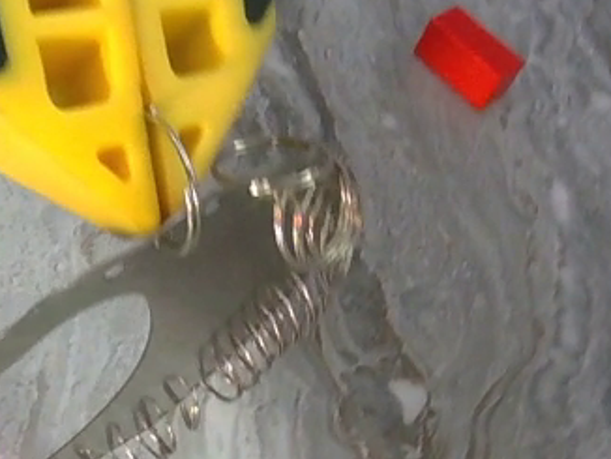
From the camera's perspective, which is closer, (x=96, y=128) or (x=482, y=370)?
(x=96, y=128)

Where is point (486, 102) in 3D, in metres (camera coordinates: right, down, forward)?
(0.113, -0.080, 0.478)

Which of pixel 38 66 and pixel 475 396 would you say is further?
pixel 475 396

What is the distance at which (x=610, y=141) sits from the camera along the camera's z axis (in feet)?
1.654

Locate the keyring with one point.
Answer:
(192, 193)

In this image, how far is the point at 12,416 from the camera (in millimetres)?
286

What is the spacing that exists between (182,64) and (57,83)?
0.021m

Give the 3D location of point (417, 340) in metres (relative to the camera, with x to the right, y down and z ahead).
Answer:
(0.055, 0.055, 0.367)

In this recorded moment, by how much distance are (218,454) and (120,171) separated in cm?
21.8

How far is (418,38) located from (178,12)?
419 mm

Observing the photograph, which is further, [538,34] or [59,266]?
[538,34]

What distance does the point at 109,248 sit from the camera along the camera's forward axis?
0.347 meters

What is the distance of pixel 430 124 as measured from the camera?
46.2 centimetres

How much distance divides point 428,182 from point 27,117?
1.148 ft

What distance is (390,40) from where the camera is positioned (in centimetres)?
50.0

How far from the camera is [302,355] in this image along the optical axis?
0.344 meters

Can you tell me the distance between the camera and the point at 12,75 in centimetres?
9.8

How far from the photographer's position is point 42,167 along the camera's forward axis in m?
0.109
